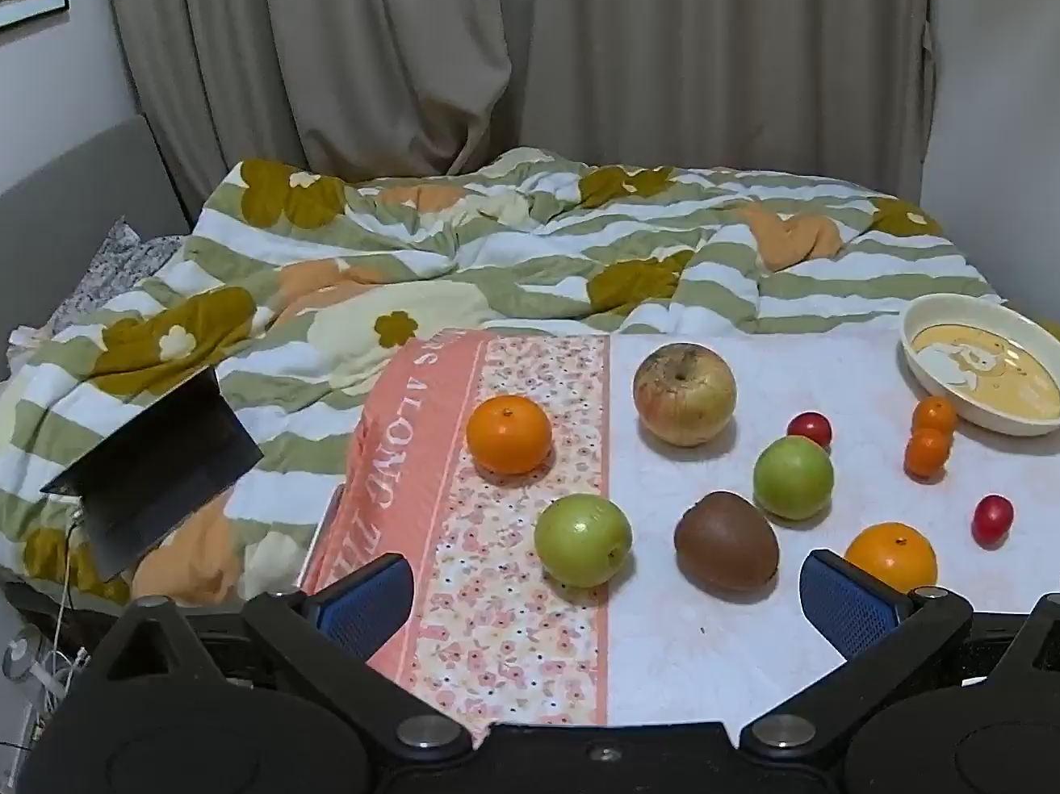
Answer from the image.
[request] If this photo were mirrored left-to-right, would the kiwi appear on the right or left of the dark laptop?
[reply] left
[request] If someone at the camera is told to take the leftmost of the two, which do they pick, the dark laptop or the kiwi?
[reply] the dark laptop
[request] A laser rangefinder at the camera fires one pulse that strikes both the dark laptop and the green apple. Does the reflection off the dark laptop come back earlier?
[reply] no
